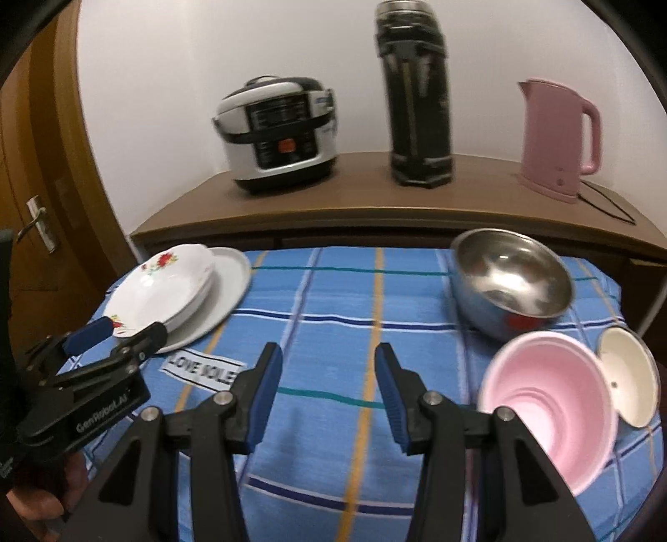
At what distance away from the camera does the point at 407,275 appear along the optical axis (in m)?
0.28

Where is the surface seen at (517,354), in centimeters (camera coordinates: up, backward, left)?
(-4.6, -13.0, -12.8)

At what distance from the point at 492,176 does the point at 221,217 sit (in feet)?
1.70

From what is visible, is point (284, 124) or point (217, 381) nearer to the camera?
point (217, 381)

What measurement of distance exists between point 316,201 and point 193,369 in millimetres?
279

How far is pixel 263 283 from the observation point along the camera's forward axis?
11.85 inches

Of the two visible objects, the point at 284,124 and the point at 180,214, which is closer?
the point at 284,124

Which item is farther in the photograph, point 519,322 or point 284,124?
point 284,124

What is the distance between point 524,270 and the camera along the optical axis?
0.20m

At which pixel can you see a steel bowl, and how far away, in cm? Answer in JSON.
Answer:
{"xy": [513, 275], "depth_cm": 21.3}

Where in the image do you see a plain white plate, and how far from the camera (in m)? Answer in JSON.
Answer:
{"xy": [227, 275], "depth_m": 0.326}

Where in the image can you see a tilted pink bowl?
[550, 409]

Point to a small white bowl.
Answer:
(630, 380)

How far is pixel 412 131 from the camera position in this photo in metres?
0.30

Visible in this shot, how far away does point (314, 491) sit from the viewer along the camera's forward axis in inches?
4.99

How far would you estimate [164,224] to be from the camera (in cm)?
43.1

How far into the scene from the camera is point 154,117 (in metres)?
0.43

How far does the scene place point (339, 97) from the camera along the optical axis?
53.8 cm

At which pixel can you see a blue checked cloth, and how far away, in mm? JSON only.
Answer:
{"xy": [334, 300], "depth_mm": 261}

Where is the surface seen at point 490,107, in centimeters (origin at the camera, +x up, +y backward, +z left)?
(47.6, -44.9, -44.1)

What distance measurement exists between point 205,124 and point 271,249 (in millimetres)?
577

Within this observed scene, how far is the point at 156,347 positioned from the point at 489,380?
8.36 inches
